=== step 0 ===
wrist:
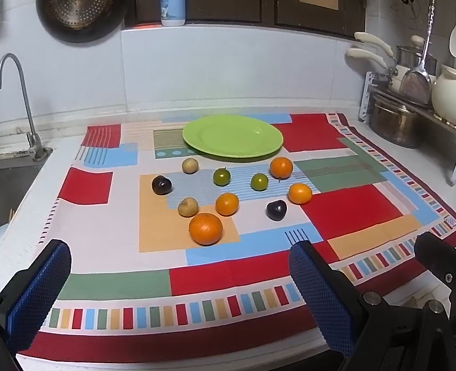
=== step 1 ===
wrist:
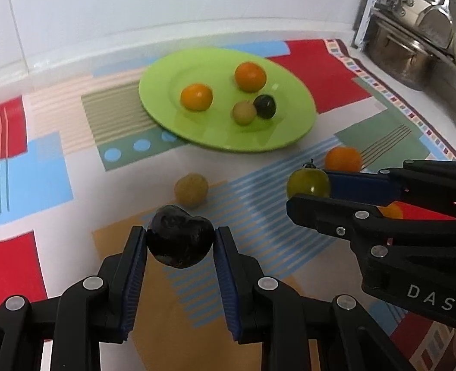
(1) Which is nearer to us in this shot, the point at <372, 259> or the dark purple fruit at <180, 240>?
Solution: point at <372, 259>
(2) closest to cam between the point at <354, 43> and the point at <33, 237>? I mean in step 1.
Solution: point at <33, 237>
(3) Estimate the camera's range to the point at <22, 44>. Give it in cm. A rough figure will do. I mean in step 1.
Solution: 22
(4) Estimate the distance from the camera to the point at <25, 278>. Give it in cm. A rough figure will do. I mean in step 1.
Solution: 15
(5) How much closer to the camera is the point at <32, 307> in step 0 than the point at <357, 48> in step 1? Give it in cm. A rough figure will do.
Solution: 52
